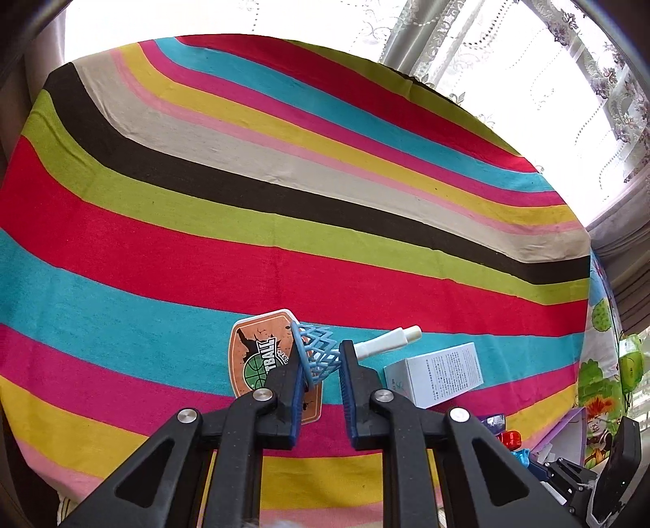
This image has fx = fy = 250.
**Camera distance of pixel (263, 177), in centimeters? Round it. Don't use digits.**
Twenty-six centimetres.

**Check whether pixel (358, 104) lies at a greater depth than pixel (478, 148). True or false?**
False.

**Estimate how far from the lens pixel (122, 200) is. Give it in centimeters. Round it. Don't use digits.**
Seventeen centimetres.

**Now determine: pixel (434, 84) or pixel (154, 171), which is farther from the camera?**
Pixel (434, 84).

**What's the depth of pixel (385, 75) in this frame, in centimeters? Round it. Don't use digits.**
Thirty-four centimetres.

